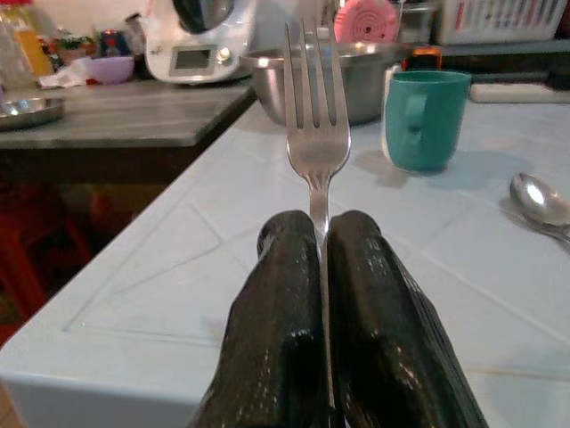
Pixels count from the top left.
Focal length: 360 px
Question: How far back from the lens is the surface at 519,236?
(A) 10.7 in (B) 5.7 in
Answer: (A)

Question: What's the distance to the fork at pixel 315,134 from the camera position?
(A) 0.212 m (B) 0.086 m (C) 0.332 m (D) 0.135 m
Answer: (D)

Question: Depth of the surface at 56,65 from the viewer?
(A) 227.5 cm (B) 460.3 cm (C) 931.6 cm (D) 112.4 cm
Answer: (D)

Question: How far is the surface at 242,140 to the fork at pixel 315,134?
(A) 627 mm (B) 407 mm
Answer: (B)

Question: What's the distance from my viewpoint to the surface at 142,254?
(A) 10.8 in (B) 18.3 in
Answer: (A)

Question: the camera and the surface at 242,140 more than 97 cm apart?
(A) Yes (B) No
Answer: (B)

